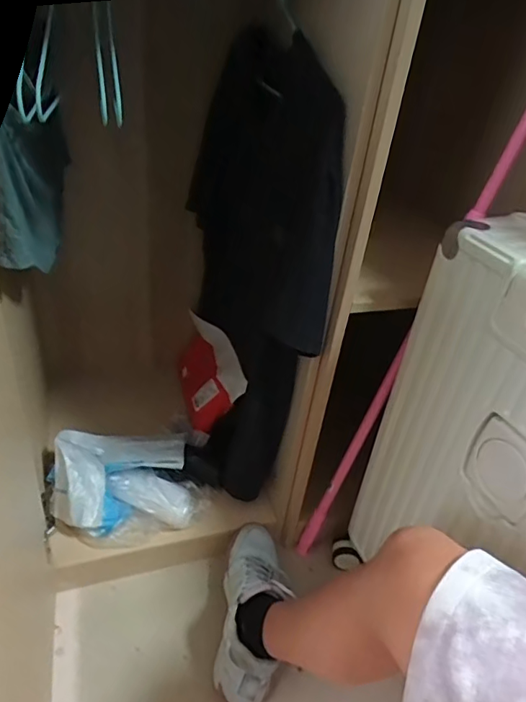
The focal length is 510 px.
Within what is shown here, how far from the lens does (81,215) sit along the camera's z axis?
1.10 m

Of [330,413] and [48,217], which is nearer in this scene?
[48,217]

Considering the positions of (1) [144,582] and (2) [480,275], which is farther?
(1) [144,582]

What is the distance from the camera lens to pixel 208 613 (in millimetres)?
857

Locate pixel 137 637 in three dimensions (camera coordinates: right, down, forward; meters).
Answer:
(-0.200, 0.459, 0.822)

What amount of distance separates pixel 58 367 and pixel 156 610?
2.050ft

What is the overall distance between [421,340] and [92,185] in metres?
0.75

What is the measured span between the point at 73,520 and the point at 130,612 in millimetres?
183

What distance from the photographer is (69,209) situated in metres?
1.09

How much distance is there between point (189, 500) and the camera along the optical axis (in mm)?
925

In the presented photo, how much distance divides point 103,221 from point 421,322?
0.74m

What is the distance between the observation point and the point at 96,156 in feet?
3.32

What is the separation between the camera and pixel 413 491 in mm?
712

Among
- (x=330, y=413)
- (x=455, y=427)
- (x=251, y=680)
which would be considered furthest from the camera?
(x=330, y=413)

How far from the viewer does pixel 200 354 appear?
3.847 feet

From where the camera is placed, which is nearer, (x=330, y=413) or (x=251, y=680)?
(x=251, y=680)

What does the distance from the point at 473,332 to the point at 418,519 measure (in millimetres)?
277

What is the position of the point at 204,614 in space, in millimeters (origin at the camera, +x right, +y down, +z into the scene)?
(-96, 438, 853)

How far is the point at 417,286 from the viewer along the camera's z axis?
0.69 meters

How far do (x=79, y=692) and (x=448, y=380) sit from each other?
0.69m

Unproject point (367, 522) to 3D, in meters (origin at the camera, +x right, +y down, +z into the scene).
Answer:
(0.170, 0.281, 0.838)

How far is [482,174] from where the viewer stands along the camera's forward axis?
75.0 centimetres

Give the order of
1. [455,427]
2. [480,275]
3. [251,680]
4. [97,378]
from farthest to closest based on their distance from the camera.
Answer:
[97,378] > [251,680] > [455,427] > [480,275]
